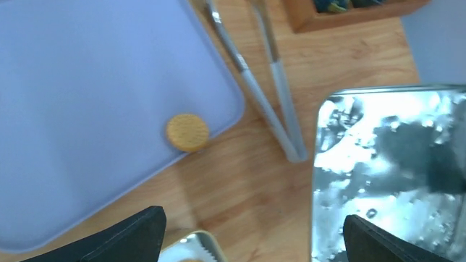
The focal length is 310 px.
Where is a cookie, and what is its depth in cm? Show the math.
Location: (187, 131)
Opposite edges: (166, 132), (208, 132)
Apparent span = 208 - 166 = 42 px
Real span ~ 4.8 cm
Depth = focal length * real span / apparent span = 310 * 4.8 / 42 = 35.4 cm
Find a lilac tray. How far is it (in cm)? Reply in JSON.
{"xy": [91, 67], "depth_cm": 32.7}
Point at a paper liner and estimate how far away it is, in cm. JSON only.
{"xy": [183, 252], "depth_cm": 33.6}
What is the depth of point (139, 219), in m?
0.120
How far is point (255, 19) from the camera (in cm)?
45.0
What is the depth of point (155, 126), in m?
0.355
